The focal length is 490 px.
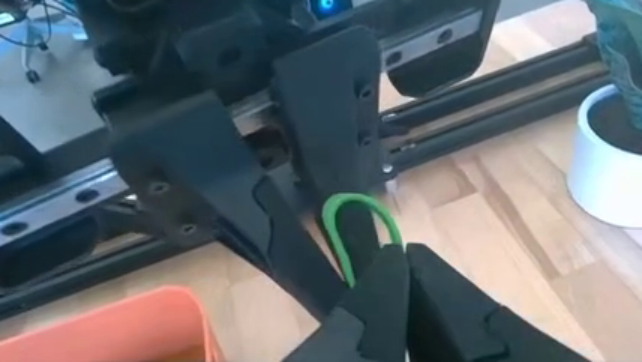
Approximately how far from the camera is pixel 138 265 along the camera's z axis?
0.461 metres

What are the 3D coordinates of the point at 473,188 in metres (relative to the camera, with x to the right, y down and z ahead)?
(0.140, 0.007, 0.441)

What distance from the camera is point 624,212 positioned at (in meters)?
0.365

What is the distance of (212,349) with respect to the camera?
0.299m

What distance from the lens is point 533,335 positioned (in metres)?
0.065

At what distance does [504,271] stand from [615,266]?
0.082 meters

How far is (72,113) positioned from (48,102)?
223 mm

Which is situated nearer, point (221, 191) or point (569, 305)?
point (221, 191)

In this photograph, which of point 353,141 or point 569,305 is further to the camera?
point 569,305

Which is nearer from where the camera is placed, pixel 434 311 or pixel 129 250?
pixel 434 311

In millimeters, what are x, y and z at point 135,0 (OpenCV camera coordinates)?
(-46, -45, 128)

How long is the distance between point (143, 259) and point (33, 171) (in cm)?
34.1

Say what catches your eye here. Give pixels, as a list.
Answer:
- green rubber band [357,224]

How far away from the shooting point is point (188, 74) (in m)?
0.135

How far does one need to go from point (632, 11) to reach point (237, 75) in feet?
0.866

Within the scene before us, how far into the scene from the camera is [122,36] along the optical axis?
0.130 meters

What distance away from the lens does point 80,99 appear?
2.432 metres

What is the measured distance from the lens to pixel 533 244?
384mm
